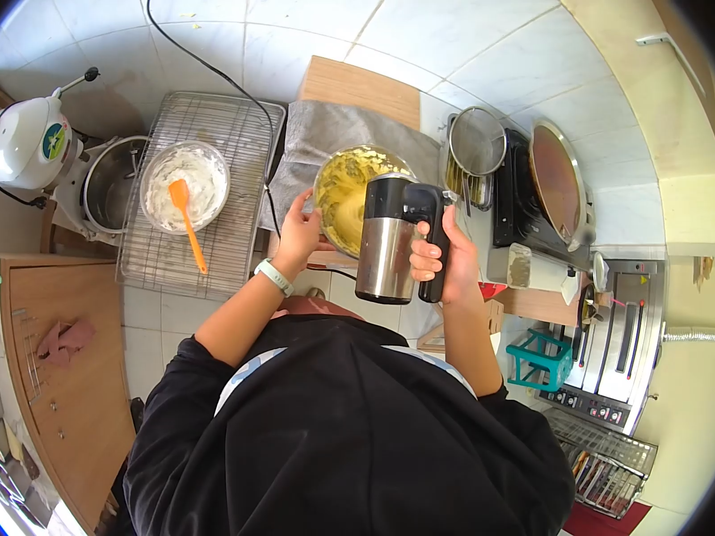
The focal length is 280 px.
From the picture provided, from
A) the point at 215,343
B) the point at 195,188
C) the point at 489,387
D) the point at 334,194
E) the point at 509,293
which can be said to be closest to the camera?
the point at 215,343

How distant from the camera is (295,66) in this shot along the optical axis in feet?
1.85

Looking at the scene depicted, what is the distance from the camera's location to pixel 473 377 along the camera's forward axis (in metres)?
0.34

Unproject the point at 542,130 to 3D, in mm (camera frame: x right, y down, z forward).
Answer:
(545, -405, 597)

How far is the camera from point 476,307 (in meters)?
0.34

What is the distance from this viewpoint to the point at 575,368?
5.274 feet

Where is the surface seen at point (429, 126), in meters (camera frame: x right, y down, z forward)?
(0.196, -0.378, 0.651)

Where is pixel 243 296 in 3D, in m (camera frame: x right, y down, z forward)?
(-0.149, 0.037, 0.338)

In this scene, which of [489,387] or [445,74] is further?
[445,74]

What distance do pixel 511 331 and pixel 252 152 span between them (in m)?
2.06

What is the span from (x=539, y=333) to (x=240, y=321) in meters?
2.35

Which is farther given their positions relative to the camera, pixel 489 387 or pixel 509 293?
pixel 509 293

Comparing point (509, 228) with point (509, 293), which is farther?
point (509, 293)

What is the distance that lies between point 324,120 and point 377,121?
0.13 metres

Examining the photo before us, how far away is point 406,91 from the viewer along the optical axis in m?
0.61

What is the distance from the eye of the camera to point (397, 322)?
1455 millimetres

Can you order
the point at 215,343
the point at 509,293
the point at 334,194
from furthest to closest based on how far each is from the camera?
the point at 509,293, the point at 334,194, the point at 215,343

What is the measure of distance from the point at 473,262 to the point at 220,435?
0.32 m

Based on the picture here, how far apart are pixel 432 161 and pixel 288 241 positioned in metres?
0.44

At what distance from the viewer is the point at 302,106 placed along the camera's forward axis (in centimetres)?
49.7

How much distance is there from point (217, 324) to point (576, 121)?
112.6 cm

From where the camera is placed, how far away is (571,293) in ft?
3.22

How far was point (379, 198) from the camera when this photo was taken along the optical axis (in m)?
0.39
